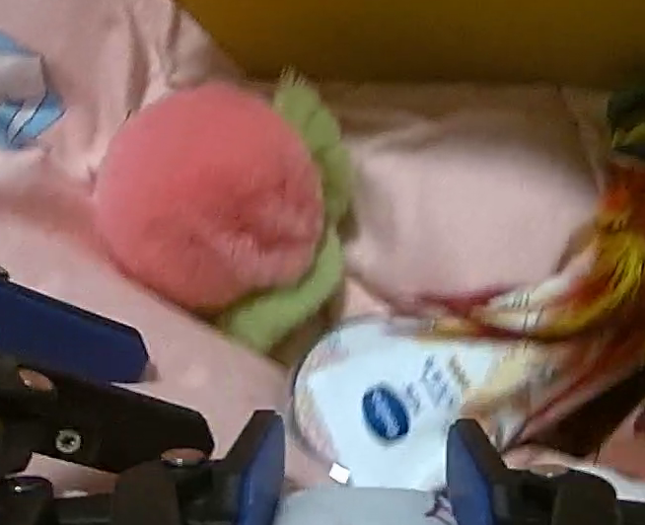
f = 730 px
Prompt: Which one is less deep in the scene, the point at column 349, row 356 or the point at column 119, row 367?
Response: The point at column 119, row 367

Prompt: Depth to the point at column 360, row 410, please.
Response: 23.4 centimetres

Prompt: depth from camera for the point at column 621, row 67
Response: 25.6 centimetres

